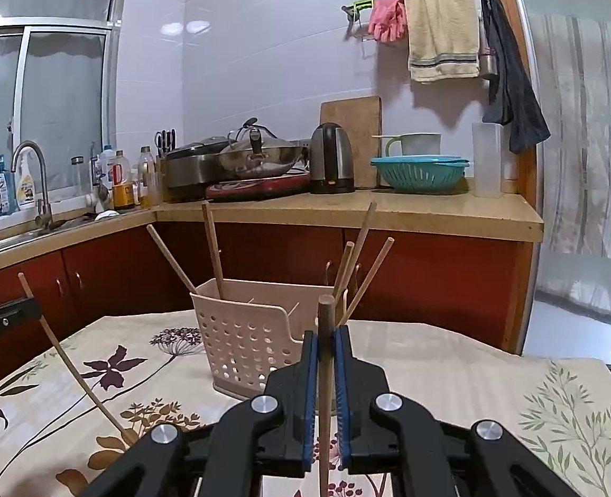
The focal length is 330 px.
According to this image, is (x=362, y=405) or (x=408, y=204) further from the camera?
(x=408, y=204)

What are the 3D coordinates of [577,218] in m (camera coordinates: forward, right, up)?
(0.983, 1.113, 0.135)

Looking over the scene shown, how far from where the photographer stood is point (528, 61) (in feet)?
2.490

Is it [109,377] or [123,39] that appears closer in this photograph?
[109,377]

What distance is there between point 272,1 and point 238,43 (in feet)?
0.929

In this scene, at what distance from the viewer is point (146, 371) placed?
17.64 inches

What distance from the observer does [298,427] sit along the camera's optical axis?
69 millimetres

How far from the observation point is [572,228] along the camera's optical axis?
1.003 m

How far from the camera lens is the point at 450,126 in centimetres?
99.9

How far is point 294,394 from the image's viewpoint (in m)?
0.080

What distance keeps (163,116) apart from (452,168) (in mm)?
1548

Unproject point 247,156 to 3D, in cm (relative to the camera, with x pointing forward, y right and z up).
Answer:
(97.5, -18.2, 28.7)

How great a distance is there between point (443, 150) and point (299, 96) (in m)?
0.647

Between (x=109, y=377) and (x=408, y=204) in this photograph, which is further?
(x=408, y=204)

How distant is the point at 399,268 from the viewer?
0.641 meters

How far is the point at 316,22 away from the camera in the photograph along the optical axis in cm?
115.2

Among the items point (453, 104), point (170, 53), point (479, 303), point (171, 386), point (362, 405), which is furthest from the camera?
point (170, 53)

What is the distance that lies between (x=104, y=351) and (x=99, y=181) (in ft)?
3.476

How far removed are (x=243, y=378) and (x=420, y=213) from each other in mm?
419

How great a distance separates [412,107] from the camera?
3.460 feet

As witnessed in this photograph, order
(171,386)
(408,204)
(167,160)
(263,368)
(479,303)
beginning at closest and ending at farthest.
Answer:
(263,368) < (171,386) < (479,303) < (408,204) < (167,160)

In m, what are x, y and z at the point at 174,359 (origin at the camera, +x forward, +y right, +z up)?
(0.482, -0.219, -0.180)

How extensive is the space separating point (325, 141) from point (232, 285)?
2.242ft
